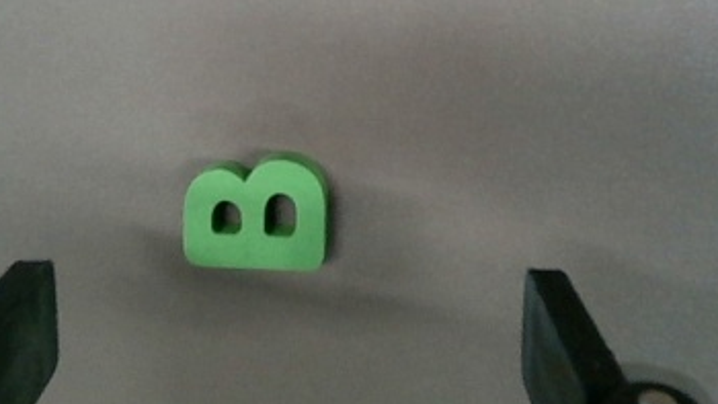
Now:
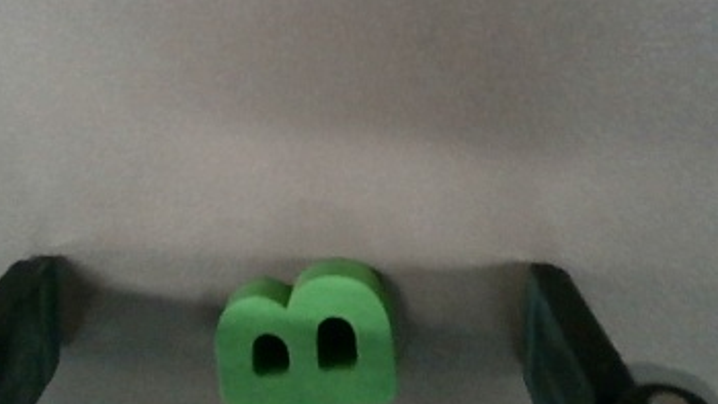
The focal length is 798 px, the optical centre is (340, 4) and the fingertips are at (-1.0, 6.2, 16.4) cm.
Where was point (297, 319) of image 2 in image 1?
[252, 192]
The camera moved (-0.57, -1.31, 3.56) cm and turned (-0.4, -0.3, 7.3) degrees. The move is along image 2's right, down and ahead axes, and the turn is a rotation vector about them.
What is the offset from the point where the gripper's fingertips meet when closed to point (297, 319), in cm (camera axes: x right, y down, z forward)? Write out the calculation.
Match in image 1: (252, 192)
Lens distortion: small
Without the rotation = (252, 192) rotated by (0.4, 0.3, -7.3) degrees = (281, 195)
Shift in y = 195 - 319 = -124 px
Pixels from centre = 195 - 4 = 191 px
Depth = (focal length · move down - pixels from centre · move ahead) / shift = (798 · (-1.31) - 191 · 3.56) / (-124) = (-1045.38 - 679.96) / (-124) = -1725.34 / (-124) = 13.9 cm
Right of the camera = (x - centre x) · depth / focal length = (297 - 340) · 13.9 / 798 = -0.7 cm
Down from the camera = (y - centre y) · depth / focal length = (319 - 4) · 13.9 / 798 = 5.5 cm
Offset = (right, down, depth) - fingertips = (-0.7, 5.5, 13.9) - (-1.0, 6.2, 16.4) = (0.3, -0.7, -2.5) cm
Between the fingers? yes
